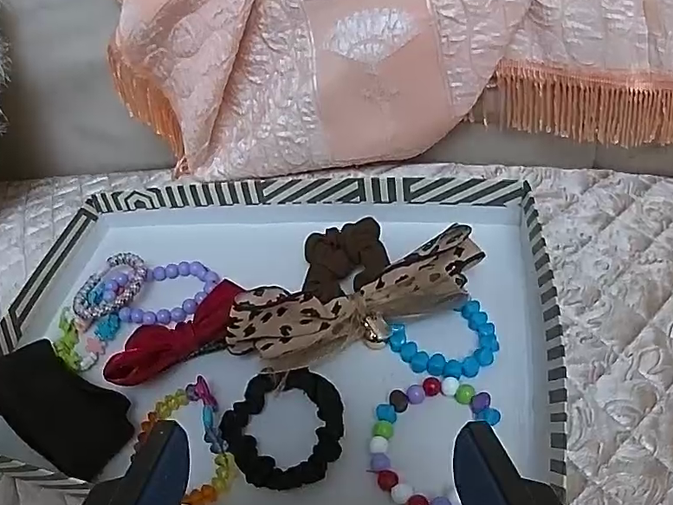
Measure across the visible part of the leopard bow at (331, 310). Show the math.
Actual size ≈ 13.8 cm
Opposite edges: (226, 344), (470, 266)
Size in pixels = √((470 - 226)² + (344 - 266)²) = 256 px
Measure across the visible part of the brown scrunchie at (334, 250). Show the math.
Actual size ≈ 4.8 cm
Opposite edges: (308, 271), (384, 248)
Size in pixels = √((384 - 308)² + (271 - 248)²) = 79 px
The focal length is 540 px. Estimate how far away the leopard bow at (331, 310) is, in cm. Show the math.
Distance = focal length · actual size / size in pixels = 540 · 13.8 / 256 = 29.1 cm
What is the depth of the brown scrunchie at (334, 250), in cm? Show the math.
Distance = focal length · actual size / size in pixels = 540 · 4.8 / 79 = 32.8 cm
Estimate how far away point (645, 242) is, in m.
0.313
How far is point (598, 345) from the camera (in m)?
0.268
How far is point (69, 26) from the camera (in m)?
0.448
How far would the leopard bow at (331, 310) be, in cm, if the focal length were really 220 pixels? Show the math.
Distance = focal length · actual size / size in pixels = 220 · 13.8 / 256 = 11.9 cm
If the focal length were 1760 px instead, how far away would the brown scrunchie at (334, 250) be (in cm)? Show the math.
Distance = focal length · actual size / size in pixels = 1760 · 4.8 / 79 = 106.9 cm
